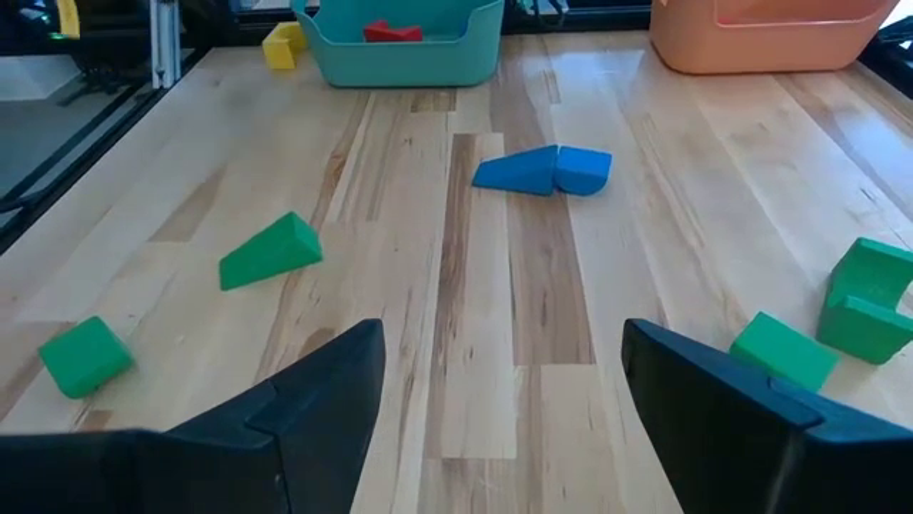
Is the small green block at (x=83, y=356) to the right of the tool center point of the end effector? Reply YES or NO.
NO
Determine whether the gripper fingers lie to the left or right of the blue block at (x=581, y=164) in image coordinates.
Left
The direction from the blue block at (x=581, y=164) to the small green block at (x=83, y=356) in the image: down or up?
Down
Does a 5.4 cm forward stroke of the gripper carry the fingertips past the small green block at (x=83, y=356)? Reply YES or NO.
NO
